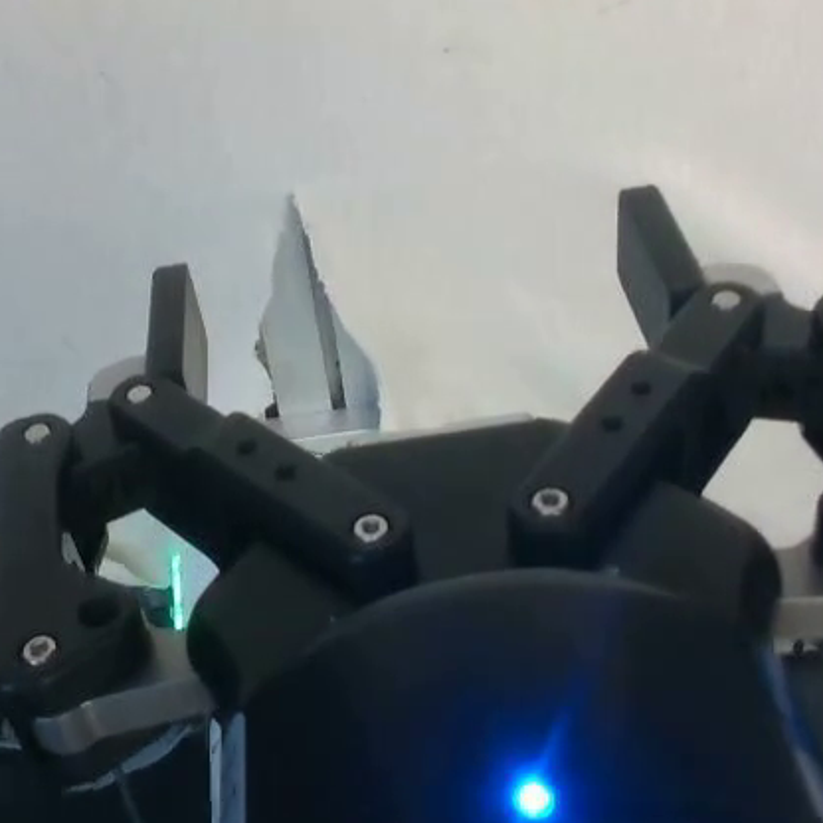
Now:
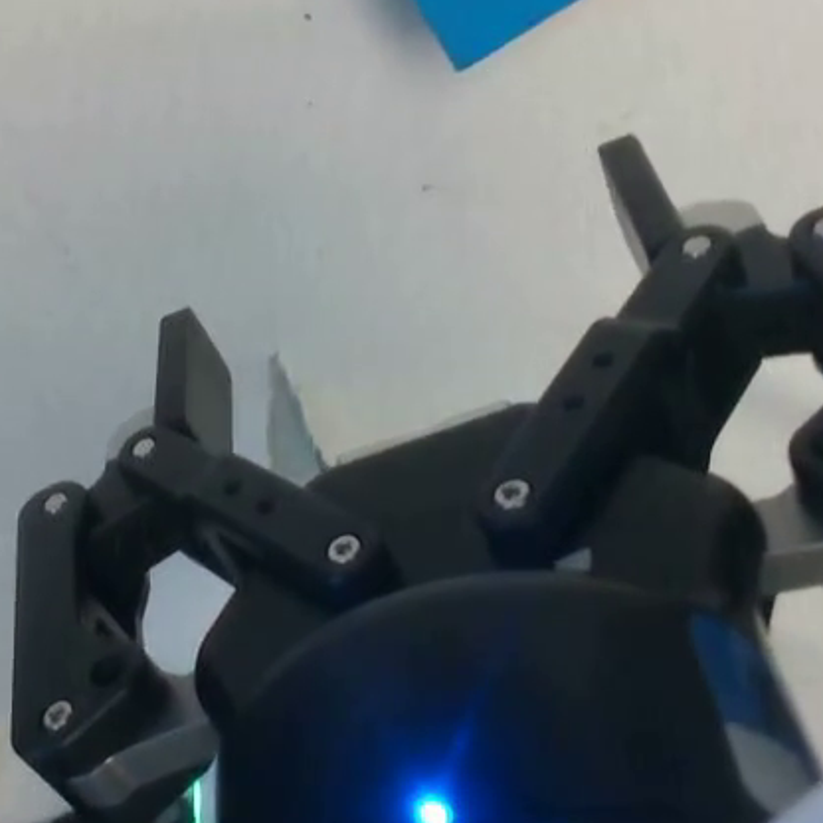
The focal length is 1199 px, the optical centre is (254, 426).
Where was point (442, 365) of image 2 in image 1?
[436, 213]
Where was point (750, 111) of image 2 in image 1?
[731, 5]
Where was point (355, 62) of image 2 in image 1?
out of view
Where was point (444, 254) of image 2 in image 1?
[454, 112]
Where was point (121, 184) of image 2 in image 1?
[176, 26]
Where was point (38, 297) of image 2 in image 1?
[83, 127]
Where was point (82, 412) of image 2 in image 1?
[106, 237]
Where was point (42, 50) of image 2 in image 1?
out of view
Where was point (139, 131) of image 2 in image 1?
out of view
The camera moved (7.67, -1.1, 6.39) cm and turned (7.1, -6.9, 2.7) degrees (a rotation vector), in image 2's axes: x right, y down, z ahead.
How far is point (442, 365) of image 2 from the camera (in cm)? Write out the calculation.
Same point in image 1: (436, 213)
Lens distortion: small
Without the rotation = (436, 213) rotated by (-7.1, 6.9, -2.7) degrees = (576, 349)
Shift in x = 576 − 442 = 134 px
Pixels from centre = 576 − 254 = 322 px
Depth = (focal length × move right − pixels from centre × move ahead) / shift = (1199 × 7.67 − 322 × 6.39) / 134 = (9196.33 − 2057.58) / 134 = 7138.75 / 134 = 53.3 cm
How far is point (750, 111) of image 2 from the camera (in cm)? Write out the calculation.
Same point in image 1: (731, 5)
Lens distortion: small
Without the rotation = (731, 5) rotated by (-7.1, 6.9, -2.7) degrees = (868, 122)
Shift in x = 868 − 750 = 118 px
Pixels from centre = 868 − 254 = 614 px
Depth = (focal length × move right − pixels from centre × move ahead) / shift = (1199 × 7.67 − 614 × 6.39) / 118 = (9196.33 − 3923.46) / 118 = 5272.87 / 118 = 44.7 cm
